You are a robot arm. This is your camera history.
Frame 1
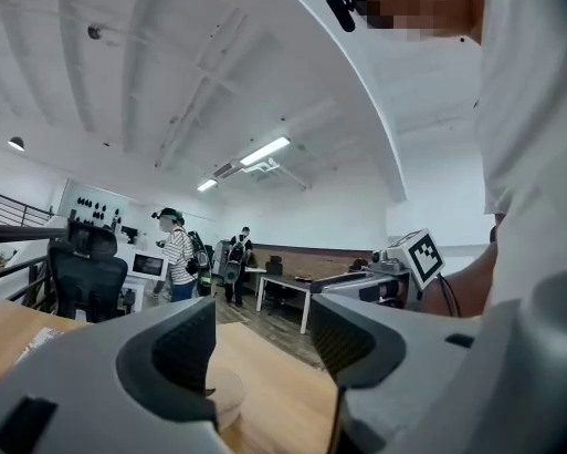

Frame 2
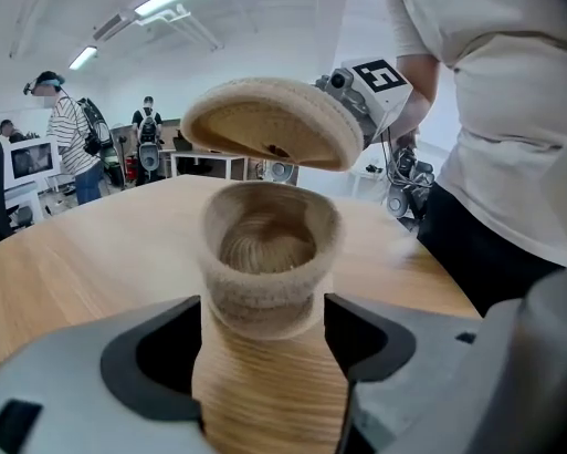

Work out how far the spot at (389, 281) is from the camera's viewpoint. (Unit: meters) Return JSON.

{"result_m": 0.20}

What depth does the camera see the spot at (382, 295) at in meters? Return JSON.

{"result_m": 0.18}

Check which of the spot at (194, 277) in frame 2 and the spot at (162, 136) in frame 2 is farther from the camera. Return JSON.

{"result": "spot at (162, 136) in frame 2"}

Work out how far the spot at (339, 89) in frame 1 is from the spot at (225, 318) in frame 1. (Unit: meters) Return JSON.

{"result_m": 3.23}

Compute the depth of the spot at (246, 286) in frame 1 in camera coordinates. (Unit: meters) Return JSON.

{"result_m": 4.60}

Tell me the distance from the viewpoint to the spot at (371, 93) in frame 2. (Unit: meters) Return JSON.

{"result_m": 0.15}

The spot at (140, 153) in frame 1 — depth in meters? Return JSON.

{"result_m": 3.96}

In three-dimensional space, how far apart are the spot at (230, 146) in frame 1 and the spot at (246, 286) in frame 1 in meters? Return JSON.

{"result_m": 3.76}

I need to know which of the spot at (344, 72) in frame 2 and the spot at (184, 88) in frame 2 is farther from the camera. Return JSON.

{"result": "spot at (184, 88) in frame 2"}

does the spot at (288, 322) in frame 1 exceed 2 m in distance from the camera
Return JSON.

{"result": true}

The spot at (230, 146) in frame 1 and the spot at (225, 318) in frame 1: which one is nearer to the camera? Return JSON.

{"result": "spot at (225, 318) in frame 1"}

